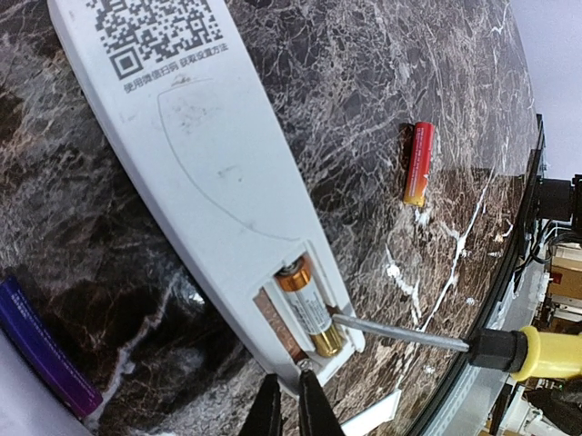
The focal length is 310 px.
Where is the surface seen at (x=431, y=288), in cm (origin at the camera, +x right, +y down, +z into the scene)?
(9.5, 4.4, 18.1)

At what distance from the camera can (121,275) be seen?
7.6cm

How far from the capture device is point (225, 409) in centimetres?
10.1

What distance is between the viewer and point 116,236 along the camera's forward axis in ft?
0.244

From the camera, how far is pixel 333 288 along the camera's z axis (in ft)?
0.306

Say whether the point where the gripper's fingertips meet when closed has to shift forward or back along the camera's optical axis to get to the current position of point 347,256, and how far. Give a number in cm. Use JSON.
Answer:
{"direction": "forward", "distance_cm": 3.5}

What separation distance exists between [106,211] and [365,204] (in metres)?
0.099

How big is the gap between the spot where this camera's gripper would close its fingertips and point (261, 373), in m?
0.020

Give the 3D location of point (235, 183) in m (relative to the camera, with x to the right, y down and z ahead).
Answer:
(-0.011, -0.008, 0.068)

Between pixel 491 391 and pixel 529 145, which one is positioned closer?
pixel 529 145

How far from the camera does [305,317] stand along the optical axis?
93 millimetres

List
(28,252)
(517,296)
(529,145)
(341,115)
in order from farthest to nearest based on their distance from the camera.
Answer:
(517,296)
(529,145)
(341,115)
(28,252)

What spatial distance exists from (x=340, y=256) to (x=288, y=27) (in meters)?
0.090

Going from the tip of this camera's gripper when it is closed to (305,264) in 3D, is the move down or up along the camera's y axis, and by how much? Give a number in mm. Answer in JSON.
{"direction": "up", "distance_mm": 41}

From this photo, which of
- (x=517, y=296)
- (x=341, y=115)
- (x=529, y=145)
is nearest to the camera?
(x=341, y=115)

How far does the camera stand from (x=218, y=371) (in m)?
0.097

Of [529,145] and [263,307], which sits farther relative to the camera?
[529,145]

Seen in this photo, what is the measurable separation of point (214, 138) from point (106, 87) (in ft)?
0.082

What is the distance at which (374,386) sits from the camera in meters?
0.159

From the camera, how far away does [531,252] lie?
366 millimetres

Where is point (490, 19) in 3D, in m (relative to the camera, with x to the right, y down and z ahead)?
(0.223, -0.215, 0.236)

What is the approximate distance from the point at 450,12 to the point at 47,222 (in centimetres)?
26.3

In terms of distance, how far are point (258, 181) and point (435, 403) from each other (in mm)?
288

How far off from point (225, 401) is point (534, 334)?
0.110 meters

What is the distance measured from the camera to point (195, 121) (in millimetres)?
61

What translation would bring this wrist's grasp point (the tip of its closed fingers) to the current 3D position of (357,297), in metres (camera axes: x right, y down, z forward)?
(0.031, -0.019, 0.043)

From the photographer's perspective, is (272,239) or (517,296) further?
(517,296)
